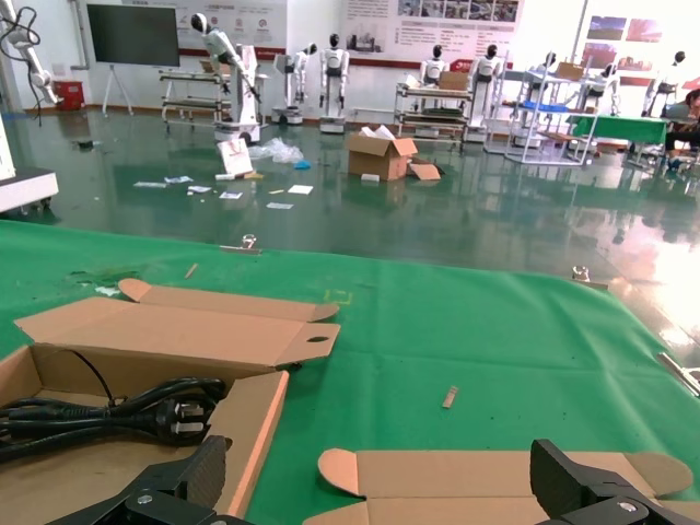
Q: What's the depth to the plain lid near (492,474)? I need it in metres. A rough figure will do. Leave out the unit.
A: 0.4
Q: Estimate depth: the point at (582,94). I need it in metres. A rough figure will do. Leave out the unit.
A: 4.9
Q: Estimate the true distance between the point at (15,170) and the plain lid near (492,474). I need it in metres. A rough figure will do. Leave out the unit.
A: 3.3
Q: Find the real distance, not the image one, between the point at (116,333) and the point at (607,15). I need it in metres. A rough figure will do. Leave out the unit.
A: 6.3
Q: The point at (15,170) is how far from the camera? I need it in metres. A rough figure will do. Leave out the unit.
A: 2.7
Q: What's the z-distance of the point at (357,172) from the camera? I need it in metres. A rough figure will do. Leave out the unit.
A: 4.3
